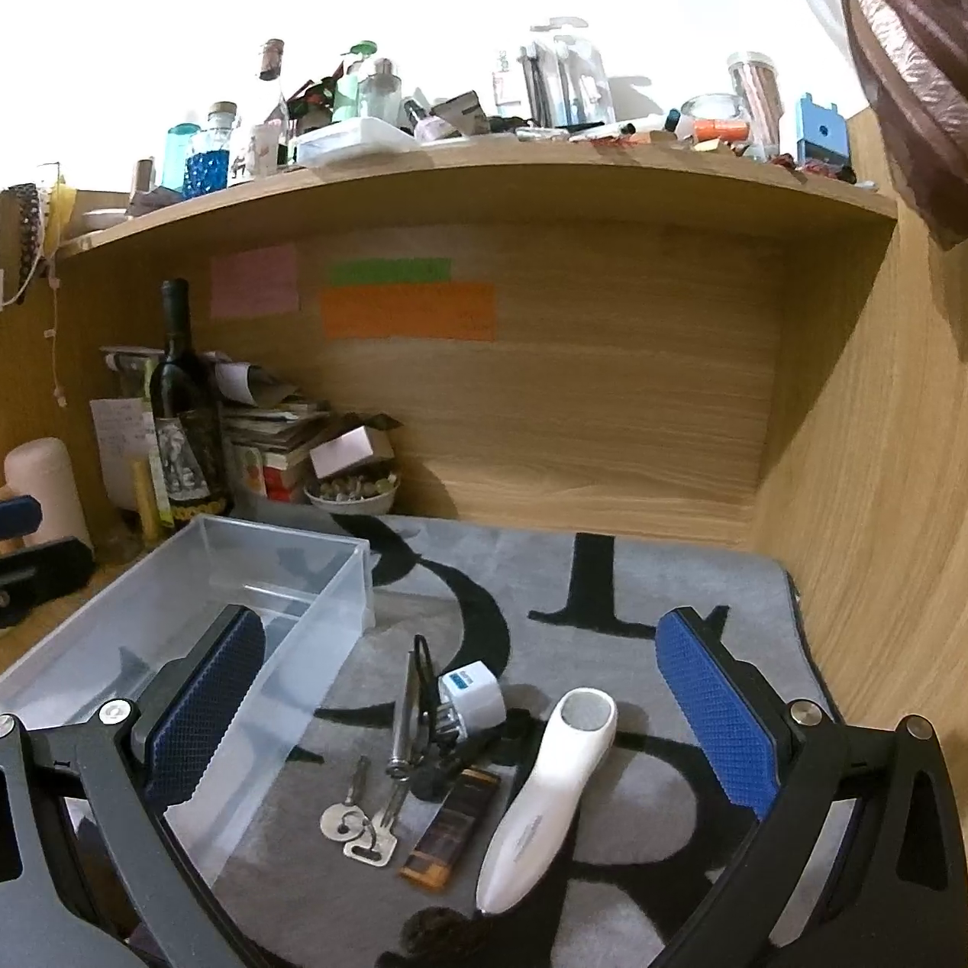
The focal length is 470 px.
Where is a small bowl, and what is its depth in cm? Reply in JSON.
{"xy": [375, 504], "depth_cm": 50.5}
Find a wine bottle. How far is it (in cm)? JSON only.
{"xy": [184, 397], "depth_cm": 40.4}
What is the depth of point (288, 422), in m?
0.476
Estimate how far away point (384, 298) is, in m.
0.509
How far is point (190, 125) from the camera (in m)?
0.365
